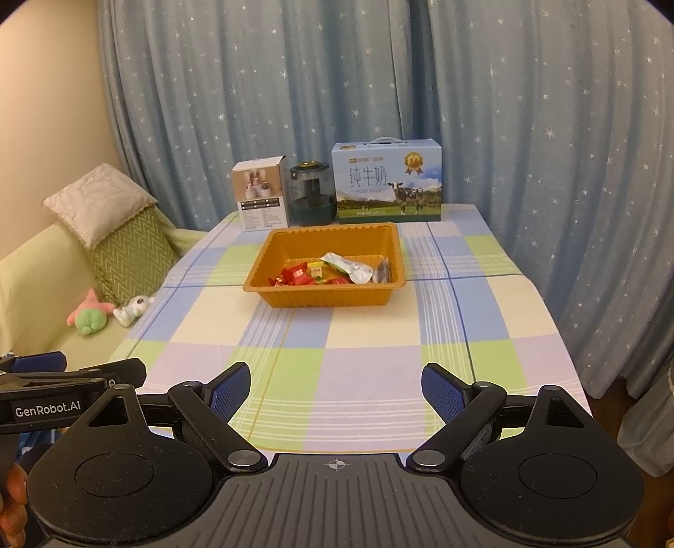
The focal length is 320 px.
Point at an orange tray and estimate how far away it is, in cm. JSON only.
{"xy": [366, 244], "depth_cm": 66.3}
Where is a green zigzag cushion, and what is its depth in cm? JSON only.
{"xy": [134, 257], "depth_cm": 119.3}
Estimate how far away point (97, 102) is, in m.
1.11
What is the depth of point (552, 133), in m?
0.67
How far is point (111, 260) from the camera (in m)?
1.11
